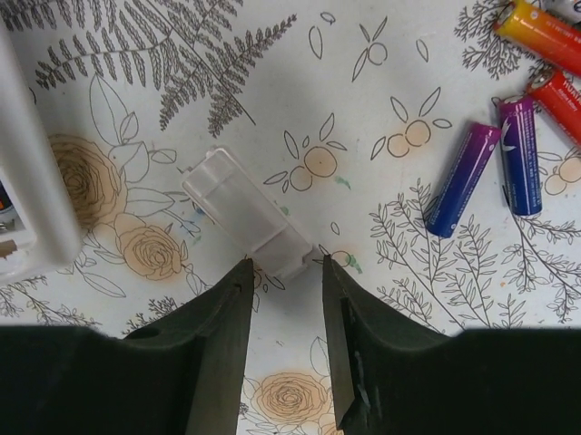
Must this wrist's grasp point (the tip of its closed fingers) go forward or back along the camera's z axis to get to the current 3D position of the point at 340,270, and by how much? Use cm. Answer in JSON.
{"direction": "back", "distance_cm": 2.0}

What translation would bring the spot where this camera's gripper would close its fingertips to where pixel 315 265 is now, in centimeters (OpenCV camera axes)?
(1.2, 0.0, 0.4)

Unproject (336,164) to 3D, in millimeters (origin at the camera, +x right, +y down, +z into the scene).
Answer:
(17, -22, 135)

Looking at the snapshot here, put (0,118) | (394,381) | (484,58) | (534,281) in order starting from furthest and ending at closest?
1. (534,281)
2. (484,58)
3. (0,118)
4. (394,381)

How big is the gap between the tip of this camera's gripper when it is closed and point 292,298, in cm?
2.0

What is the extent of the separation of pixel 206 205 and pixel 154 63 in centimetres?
5.4

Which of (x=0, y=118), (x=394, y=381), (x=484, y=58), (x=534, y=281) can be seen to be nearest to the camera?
(x=394, y=381)

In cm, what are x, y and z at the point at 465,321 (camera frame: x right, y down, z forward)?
(8.0, 4.6, 16.3)

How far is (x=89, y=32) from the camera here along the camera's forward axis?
119 millimetres

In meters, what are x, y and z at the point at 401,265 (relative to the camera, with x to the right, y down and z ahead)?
(0.047, 0.019, 0.152)

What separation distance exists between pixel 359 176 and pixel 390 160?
1.3 centimetres

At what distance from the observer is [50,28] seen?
0.119 meters

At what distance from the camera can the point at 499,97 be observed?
12.3 cm

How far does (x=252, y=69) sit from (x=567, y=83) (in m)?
0.102

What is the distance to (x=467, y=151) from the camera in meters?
0.124

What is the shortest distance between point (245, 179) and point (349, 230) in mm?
47

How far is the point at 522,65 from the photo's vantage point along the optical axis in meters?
0.119

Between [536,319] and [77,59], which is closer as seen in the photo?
[77,59]

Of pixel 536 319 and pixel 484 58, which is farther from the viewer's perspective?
pixel 536 319

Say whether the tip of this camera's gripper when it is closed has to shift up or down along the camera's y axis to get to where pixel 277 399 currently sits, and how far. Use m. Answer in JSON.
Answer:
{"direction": "down", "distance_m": 0.075}

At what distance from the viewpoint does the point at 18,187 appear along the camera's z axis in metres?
0.106

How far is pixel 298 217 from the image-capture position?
0.144 m

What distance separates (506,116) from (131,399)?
0.132 m

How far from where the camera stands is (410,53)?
0.118 metres

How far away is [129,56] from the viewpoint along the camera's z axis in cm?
12.2

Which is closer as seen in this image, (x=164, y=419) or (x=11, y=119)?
(x=164, y=419)

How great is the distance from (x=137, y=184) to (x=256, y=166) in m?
0.048
